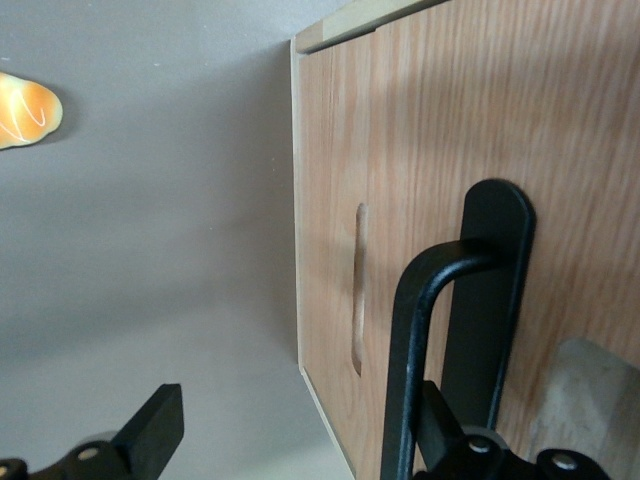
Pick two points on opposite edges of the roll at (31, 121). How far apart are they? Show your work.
Real size ≈ 4.2 cm
Edge pixels: (31, 144), (32, 81)
Size in pixels = √((32 - 31)² + (144 - 81)²) = 63 px
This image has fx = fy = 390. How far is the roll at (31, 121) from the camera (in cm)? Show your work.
Depth = focal length · real size / size in pixels = 390 · 4.2 / 63 = 26.0 cm
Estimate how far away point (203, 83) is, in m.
0.32
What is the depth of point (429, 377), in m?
0.18
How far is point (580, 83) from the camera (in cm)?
9.9
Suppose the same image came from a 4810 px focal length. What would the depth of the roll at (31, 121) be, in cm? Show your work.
Depth = focal length · real size / size in pixels = 4810 · 4.2 / 63 = 320.7 cm
